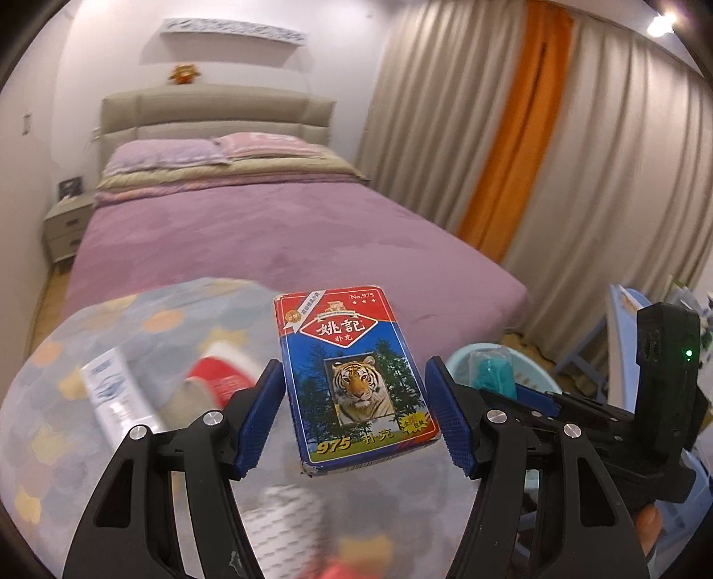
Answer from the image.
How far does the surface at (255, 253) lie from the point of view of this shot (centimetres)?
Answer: Roughly 80.3 cm from the viewpoint.
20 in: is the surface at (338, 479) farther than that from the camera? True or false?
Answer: false
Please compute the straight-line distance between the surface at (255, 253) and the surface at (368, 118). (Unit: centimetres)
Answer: Close to 226.1 cm.
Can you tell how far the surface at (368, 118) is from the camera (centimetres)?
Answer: 231.2 cm, roughly.
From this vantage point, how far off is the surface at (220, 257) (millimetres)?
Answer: It's roughly 744 mm from the lens.
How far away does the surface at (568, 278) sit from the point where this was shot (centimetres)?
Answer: Roughly 134.7 cm.
